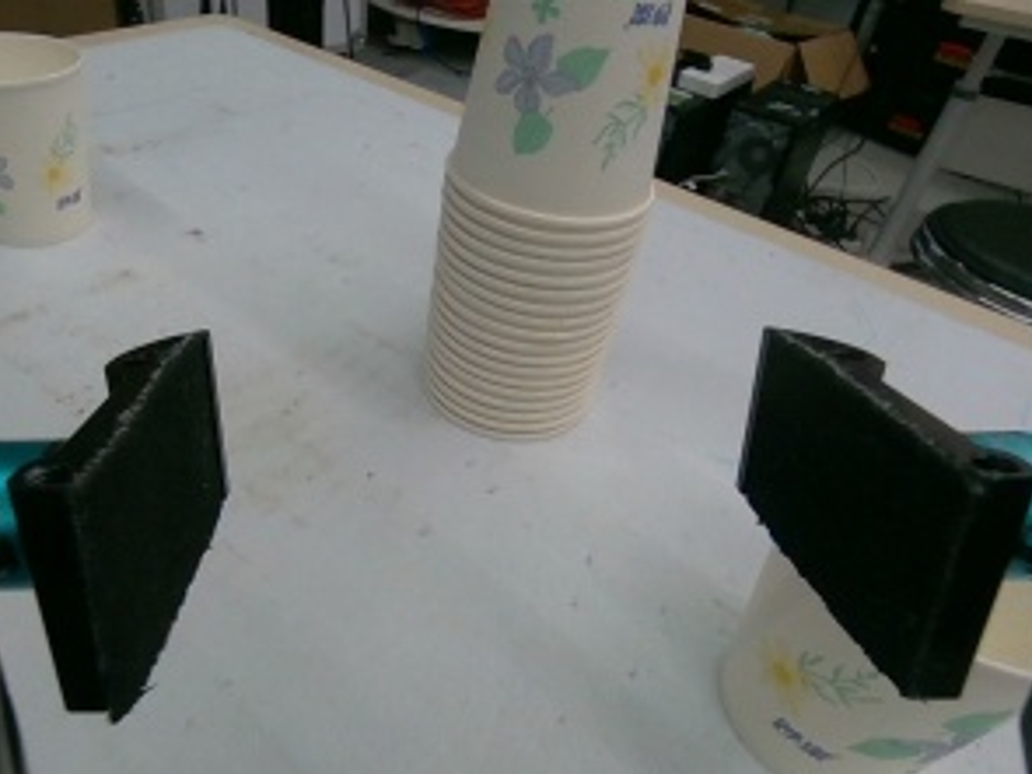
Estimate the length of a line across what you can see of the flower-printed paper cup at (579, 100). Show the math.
True size ≈ 5.9 cm
Edge pixels: (473, 81), (662, 116)
Size in pixels = sqrt((662 - 473)^2 + (116 - 81)^2) = 192 px
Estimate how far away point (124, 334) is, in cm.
32.5
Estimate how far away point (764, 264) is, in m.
0.42
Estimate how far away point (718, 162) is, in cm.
166.3
